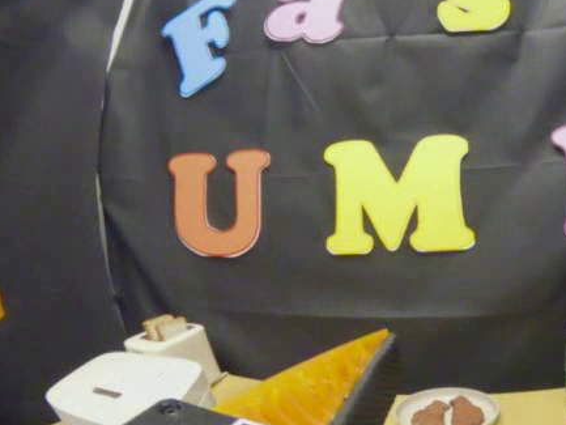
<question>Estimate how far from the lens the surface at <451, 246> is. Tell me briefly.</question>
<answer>94.5 centimetres, roughly.</answer>
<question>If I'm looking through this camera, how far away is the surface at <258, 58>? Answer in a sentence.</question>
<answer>The depth is 117.9 centimetres.</answer>
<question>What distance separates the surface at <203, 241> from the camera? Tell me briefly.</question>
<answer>About 117.8 centimetres from the camera.</answer>
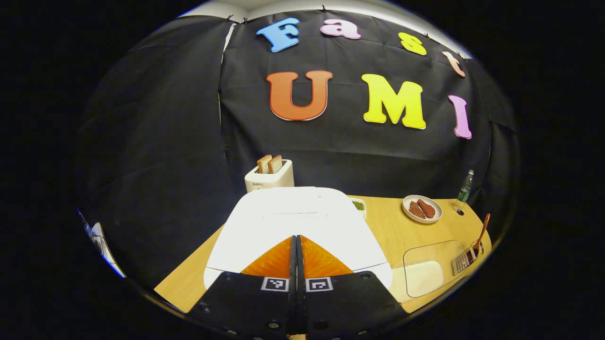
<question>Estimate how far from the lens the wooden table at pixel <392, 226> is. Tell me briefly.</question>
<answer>41.0 centimetres, roughly.</answer>
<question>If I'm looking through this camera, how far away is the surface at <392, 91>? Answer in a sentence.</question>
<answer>The depth is 52.2 centimetres.</answer>
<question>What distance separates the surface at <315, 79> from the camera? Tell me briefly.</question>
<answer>About 56.2 centimetres from the camera.</answer>
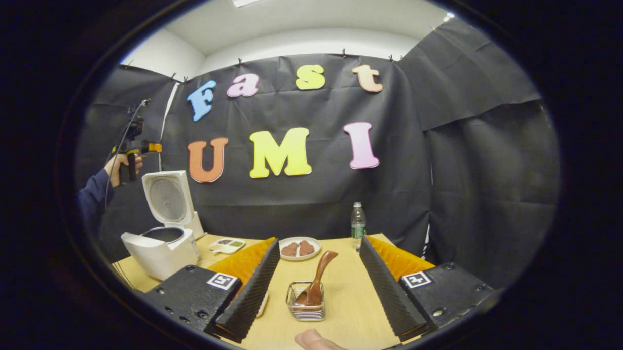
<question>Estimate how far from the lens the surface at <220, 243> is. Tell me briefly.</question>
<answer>67.8 centimetres, roughly.</answer>
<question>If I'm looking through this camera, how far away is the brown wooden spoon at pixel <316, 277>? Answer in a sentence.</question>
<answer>The depth is 31.3 centimetres.</answer>
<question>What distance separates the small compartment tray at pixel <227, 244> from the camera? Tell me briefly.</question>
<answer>About 67.7 centimetres from the camera.</answer>
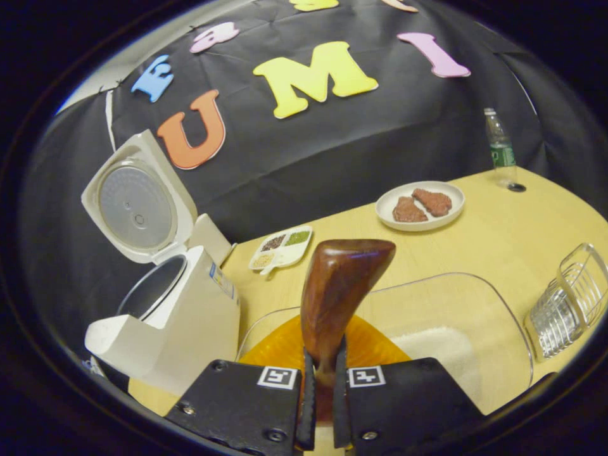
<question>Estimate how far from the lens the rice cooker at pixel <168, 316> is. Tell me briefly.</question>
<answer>16.0 centimetres, roughly.</answer>
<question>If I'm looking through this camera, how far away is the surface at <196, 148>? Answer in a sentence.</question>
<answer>The depth is 61.8 centimetres.</answer>
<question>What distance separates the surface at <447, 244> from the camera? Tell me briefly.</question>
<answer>About 29.1 centimetres from the camera.</answer>
